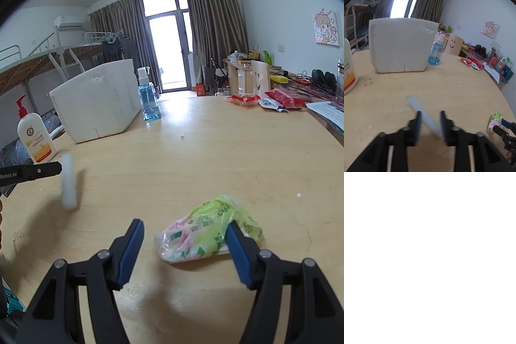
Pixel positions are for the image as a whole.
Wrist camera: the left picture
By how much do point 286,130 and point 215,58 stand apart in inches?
129.58

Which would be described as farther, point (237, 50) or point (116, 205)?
point (237, 50)

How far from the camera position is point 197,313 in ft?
0.28

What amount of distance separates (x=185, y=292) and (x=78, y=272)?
83 millimetres

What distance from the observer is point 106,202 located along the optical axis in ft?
0.63

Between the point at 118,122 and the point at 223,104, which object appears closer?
the point at 118,122

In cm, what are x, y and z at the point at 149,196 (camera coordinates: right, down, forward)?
(-2.7, 2.8, 18.9)

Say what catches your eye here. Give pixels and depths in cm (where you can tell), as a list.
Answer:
- paper sheet (338,119)
- strip (67,183): 21.0 cm
- wooden table (237,164): 20.1 cm

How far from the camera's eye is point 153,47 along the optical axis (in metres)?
2.75

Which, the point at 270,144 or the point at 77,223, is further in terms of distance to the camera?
the point at 270,144

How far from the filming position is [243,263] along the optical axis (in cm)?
7.1

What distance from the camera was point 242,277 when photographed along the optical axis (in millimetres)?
67

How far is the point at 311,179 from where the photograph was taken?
154 mm

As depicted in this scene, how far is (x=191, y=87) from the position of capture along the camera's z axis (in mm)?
3288

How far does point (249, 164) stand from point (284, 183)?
5.4 centimetres

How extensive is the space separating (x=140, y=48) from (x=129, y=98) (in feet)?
11.42

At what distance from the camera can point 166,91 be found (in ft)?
11.22

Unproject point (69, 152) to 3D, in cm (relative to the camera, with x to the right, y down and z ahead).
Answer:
(-25.7, -5.3, 34.7)
